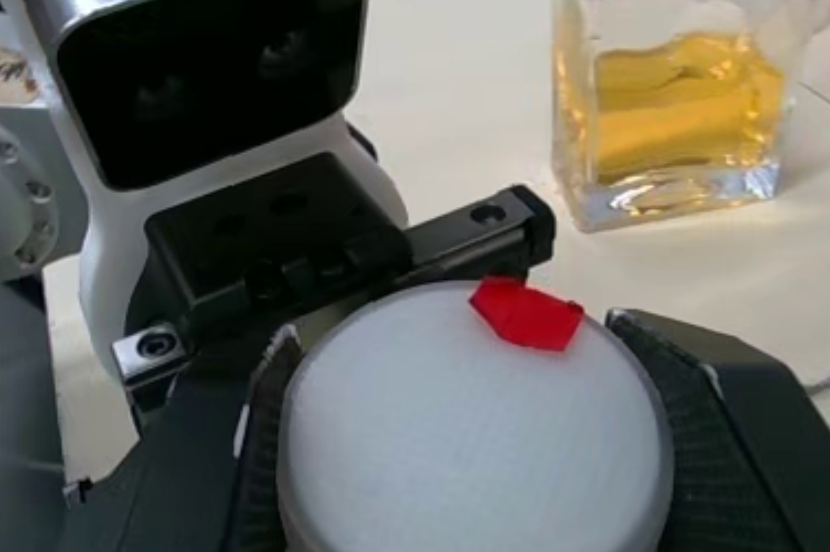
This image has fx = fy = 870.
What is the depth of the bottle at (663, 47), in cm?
34.2
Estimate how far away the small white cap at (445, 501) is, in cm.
7.5
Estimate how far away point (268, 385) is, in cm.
8.4
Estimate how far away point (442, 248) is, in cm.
14.0
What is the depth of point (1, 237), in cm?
21.9
